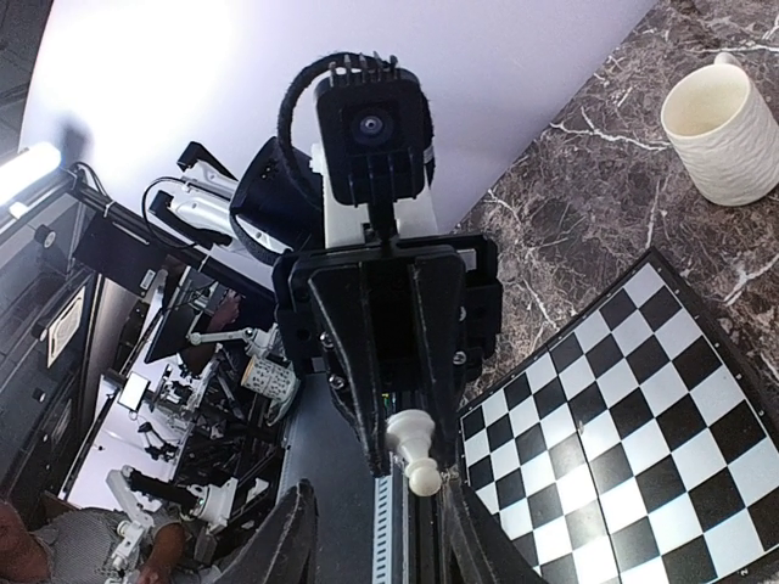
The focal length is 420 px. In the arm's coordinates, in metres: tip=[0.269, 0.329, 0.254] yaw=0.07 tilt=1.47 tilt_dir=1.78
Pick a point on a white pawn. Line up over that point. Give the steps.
White pawn: at (409, 428)
Spot straight below the gripper: (679, 560)
Gap right in the image ≈ 0.007 m (measured parallel to the ground, though from here the point appears left of the landing spot)
Gap up in the image ≈ 0.022 m
Image right, in the arm's axes = (cos(yaw), sin(yaw)) = (cos(0.07), sin(0.07)) = (0.998, 0.070)
Image up, in the arm's axes = (-sin(yaw), cos(yaw)) = (-0.070, 0.998)
Move = gap right × image right + gap up × image up = 0.007 × (0.998, 0.070) + 0.022 × (-0.070, 0.998) = (0.005, 0.022) m
Target = tip + move = (0.269, 0.329) + (0.005, 0.022) = (0.274, 0.351) m
Distance to move = √(0.005² + 0.022²) = 0.023 m
Lined up before moving (within 0.02 m)? 0.023 ≥ 0.02, so no
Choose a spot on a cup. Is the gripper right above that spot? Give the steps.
Cup: at (704, 136)
Spot straight below the gripper: (679, 560)
Gap right in the image ≈ 0.191 m
Gap up in the image ≈ 0.209 m
Image right, in the arm's axes = (cos(yaw), sin(yaw)) = (cos(0.07), sin(0.07)) = (0.998, 0.070)
Image up, in the arm's axes = (-sin(yaw), cos(yaw)) = (-0.070, 0.998)
Move = gap right × image right + gap up × image up = 0.191 × (0.998, 0.070) + 0.209 × (-0.070, 0.998) = (0.176, 0.222) m
Target = tip + move = (0.269, 0.329) + (0.176, 0.222) = (0.445, 0.551) m
Distance to move = √(0.176² + 0.222²) = 0.283 m
Lined up (within 0.02 m)? 0.283 ≥ 0.02, so no
